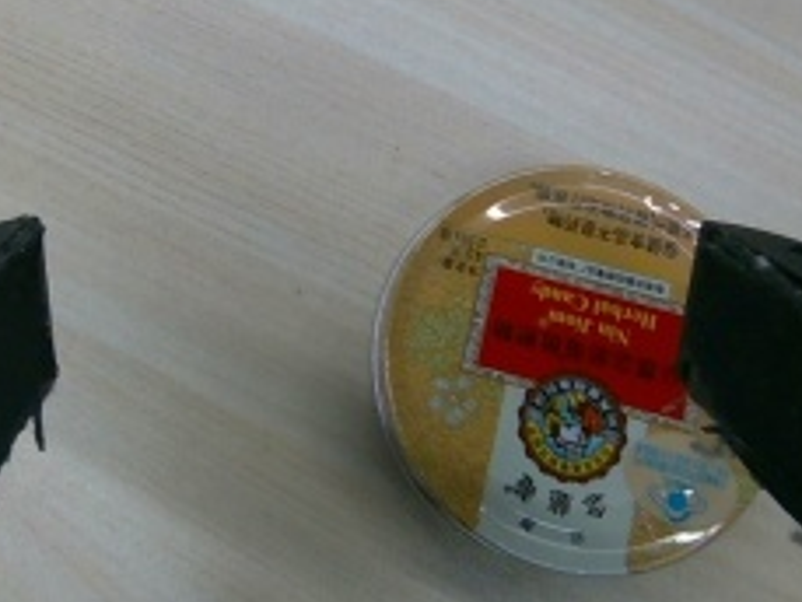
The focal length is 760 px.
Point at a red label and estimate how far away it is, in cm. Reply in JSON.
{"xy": [562, 327], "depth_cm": 12.6}
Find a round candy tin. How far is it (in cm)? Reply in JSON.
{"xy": [544, 425], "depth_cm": 12.2}
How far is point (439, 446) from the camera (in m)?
0.122
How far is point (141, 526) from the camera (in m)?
0.143
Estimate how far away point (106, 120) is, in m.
0.163
